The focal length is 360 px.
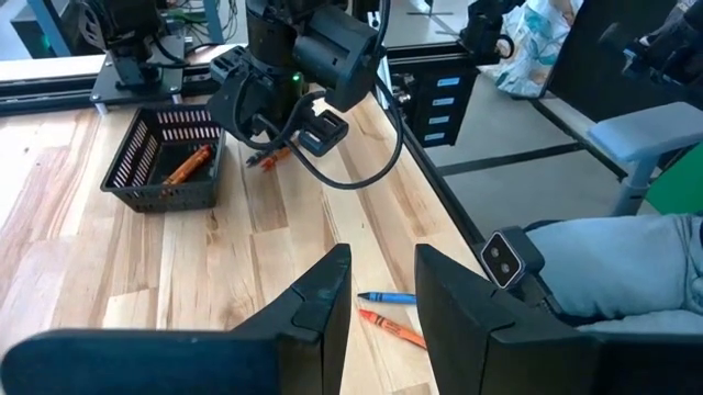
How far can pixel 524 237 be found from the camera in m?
0.328

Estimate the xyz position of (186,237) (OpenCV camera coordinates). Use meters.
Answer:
(-0.179, 0.040, 0.380)

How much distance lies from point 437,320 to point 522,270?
10.48 inches

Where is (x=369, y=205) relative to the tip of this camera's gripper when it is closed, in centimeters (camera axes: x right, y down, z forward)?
(0.9, -1.3, 31.3)

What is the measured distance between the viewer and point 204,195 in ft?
1.259

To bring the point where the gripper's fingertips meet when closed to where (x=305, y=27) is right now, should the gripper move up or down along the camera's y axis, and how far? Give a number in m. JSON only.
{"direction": "up", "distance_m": 0.167}

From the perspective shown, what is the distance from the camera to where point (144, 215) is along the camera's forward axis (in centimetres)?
39.8

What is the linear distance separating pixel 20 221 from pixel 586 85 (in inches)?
94.45

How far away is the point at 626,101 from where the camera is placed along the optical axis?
1790mm

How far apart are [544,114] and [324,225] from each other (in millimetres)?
2147

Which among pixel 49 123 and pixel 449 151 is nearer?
pixel 49 123

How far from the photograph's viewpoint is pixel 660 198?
140.7cm

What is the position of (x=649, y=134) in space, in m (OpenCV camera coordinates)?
(0.587, -0.131, 0.698)

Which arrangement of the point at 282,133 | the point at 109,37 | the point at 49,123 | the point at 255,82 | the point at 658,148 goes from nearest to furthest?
the point at 255,82 < the point at 282,133 < the point at 109,37 < the point at 49,123 < the point at 658,148

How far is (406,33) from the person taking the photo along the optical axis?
8.909 ft

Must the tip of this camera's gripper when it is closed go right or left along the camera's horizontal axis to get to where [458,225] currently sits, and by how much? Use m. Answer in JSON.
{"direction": "right", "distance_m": 0.110}

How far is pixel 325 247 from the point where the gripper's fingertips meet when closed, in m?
0.275

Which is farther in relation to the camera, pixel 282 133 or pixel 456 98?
pixel 456 98

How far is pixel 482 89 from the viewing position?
2.286 meters

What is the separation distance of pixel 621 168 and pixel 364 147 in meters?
1.876

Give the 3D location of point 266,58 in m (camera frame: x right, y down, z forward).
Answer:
(-0.084, -0.136, 0.339)

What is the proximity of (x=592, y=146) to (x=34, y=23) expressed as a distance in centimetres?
288.8

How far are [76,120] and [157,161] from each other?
0.579 ft

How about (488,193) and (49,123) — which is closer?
(49,123)

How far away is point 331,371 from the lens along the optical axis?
68 millimetres

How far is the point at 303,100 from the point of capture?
1.293 feet

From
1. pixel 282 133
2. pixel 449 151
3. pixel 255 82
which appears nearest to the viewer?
pixel 255 82
